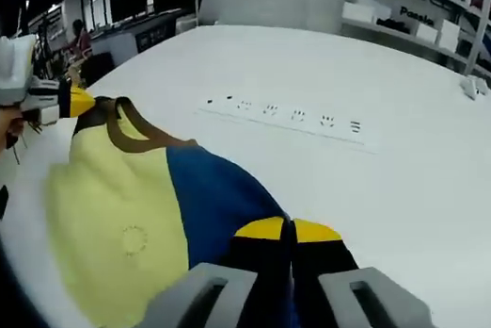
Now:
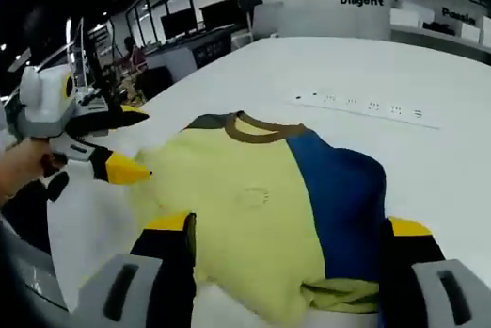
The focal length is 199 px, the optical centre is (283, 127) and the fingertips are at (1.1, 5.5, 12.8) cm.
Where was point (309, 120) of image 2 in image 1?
[212, 133]
